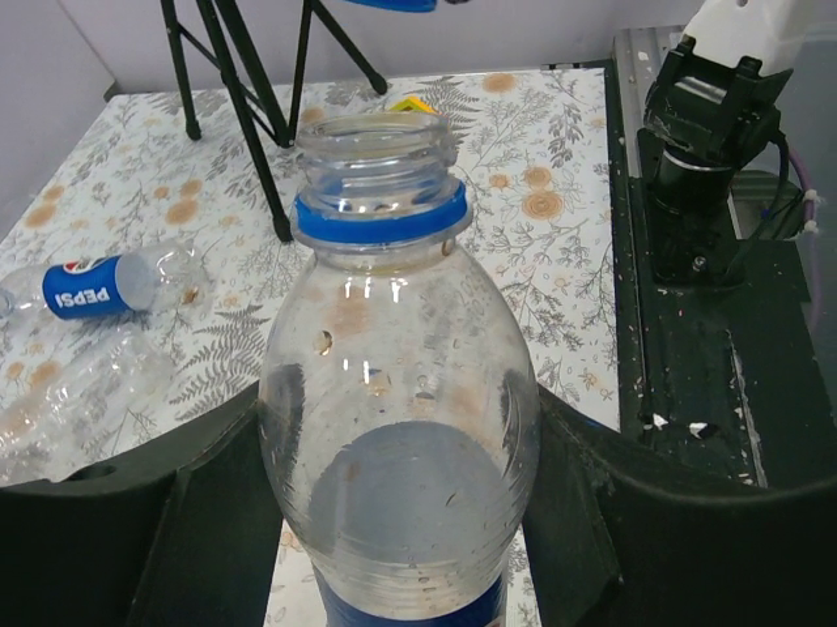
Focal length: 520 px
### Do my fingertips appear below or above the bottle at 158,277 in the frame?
Below

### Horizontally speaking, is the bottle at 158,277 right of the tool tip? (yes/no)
No

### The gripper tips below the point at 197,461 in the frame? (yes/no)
No

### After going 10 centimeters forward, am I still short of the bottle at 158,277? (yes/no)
Yes

